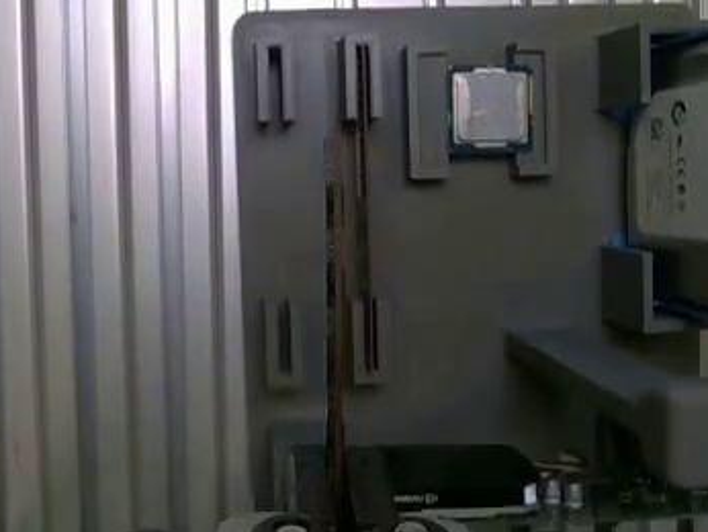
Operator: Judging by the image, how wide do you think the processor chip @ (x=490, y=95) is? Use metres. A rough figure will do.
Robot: 0.03 metres
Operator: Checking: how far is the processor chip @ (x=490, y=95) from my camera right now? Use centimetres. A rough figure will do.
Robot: 34 centimetres
